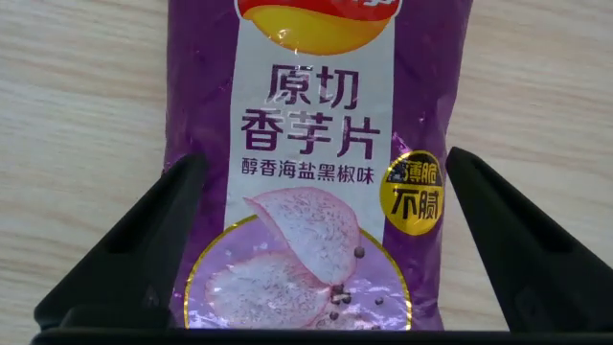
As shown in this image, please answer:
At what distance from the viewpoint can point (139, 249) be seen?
7.5 cm

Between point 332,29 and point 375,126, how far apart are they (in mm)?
45

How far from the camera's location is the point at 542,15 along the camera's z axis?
0.20 m

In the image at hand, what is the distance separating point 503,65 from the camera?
196 mm

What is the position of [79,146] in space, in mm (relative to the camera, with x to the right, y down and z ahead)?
(-134, -15, 184)

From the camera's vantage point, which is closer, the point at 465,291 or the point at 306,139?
the point at 306,139

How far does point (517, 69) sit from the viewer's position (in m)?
0.20

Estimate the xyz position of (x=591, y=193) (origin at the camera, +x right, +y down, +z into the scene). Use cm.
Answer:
(18.4, 1.5, 19.7)

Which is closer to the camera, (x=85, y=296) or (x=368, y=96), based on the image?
(x=85, y=296)

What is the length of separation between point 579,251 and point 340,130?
0.08 meters

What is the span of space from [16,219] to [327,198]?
0.19 m

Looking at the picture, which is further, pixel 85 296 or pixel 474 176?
pixel 474 176

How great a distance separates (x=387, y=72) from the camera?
0.442 ft

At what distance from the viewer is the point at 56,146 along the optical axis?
0.599ft

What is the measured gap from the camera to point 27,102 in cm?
18.1

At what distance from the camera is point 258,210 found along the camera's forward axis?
127mm

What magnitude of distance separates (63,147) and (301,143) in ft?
0.50
